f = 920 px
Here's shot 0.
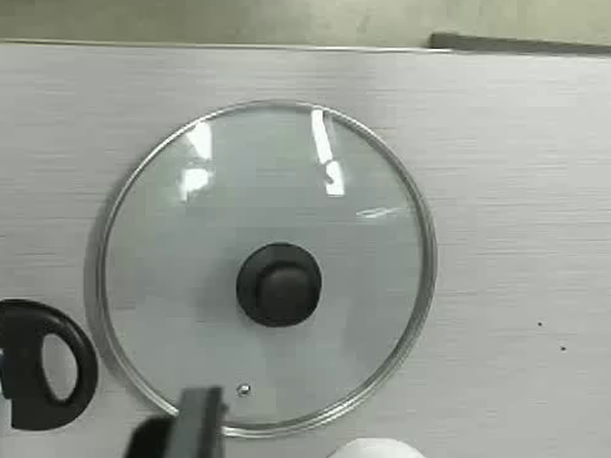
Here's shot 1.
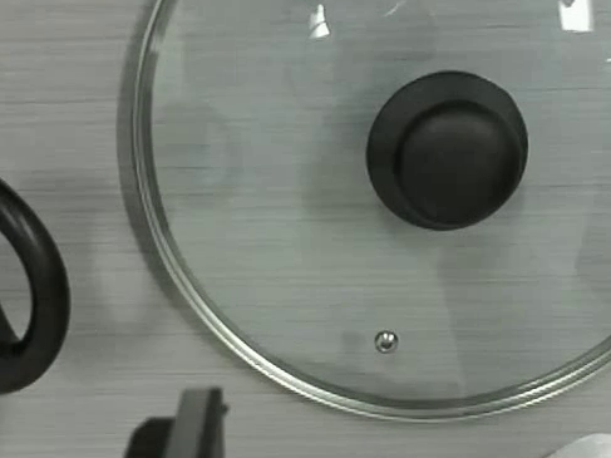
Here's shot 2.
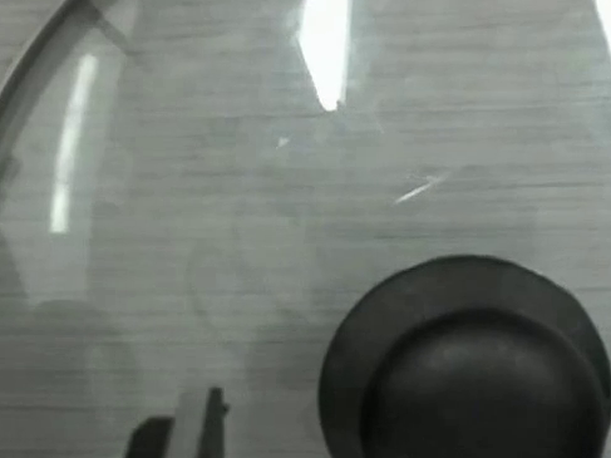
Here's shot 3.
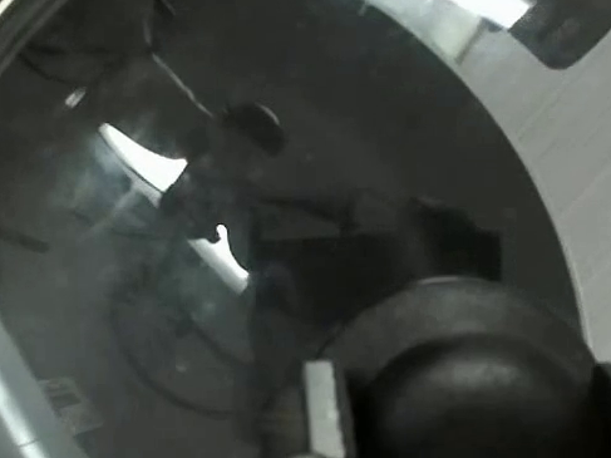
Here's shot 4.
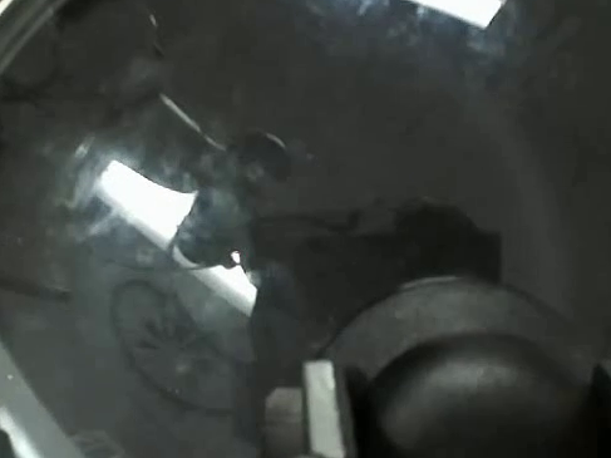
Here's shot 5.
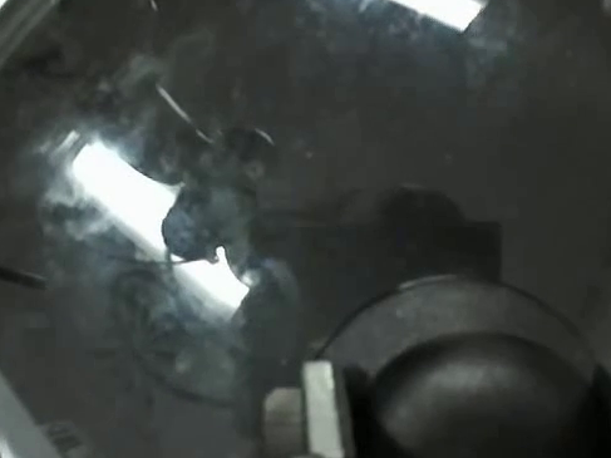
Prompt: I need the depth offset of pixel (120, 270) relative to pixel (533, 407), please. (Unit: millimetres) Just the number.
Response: 56

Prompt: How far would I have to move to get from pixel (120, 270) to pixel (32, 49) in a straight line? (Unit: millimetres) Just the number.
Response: 52

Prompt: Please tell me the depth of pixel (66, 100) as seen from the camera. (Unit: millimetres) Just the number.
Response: 209

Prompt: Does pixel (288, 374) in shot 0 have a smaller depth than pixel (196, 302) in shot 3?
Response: nope

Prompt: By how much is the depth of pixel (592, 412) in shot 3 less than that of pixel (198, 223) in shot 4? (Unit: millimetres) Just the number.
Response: 53

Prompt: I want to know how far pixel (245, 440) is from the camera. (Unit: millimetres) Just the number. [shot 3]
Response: 210

